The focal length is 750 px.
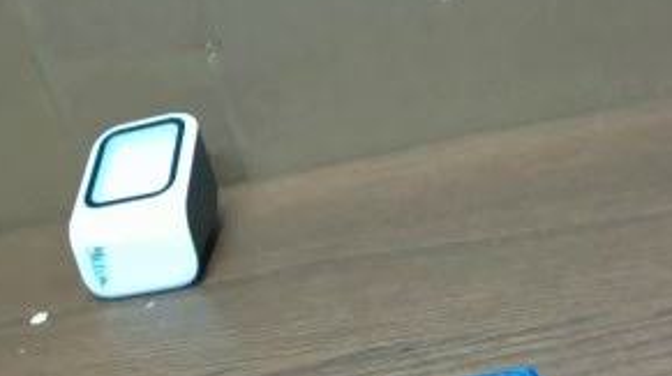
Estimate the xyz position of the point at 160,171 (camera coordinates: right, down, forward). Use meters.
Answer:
(-0.127, -0.012, 0.532)

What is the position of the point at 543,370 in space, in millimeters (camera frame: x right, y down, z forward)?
(99, 88, 368)

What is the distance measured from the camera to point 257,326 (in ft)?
1.497

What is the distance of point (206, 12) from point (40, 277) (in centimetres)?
25.5

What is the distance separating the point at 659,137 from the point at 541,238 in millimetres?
146

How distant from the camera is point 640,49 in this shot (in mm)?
594

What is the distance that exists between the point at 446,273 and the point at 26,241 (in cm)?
40.8

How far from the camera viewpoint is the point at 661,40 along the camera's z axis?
590 millimetres

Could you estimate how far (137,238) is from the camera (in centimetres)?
50.6

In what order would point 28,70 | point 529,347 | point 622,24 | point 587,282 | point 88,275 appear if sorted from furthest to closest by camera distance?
1. point 28,70
2. point 622,24
3. point 88,275
4. point 587,282
5. point 529,347

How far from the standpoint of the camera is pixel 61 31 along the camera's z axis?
2.024ft

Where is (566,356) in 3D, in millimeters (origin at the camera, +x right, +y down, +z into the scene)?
(111, 82, 372)

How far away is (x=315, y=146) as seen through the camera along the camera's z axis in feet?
2.137

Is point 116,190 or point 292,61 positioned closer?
point 116,190

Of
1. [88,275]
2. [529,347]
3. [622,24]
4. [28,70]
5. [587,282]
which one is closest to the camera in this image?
[529,347]

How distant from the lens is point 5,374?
18.67 inches

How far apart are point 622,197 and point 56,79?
0.461 m

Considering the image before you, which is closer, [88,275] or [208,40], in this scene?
[88,275]

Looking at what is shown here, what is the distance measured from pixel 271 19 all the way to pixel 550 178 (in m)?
0.248

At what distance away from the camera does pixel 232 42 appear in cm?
61.4

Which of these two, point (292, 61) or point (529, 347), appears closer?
point (529, 347)

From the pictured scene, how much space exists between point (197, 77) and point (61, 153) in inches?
6.06

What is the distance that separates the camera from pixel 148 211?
50.6 cm
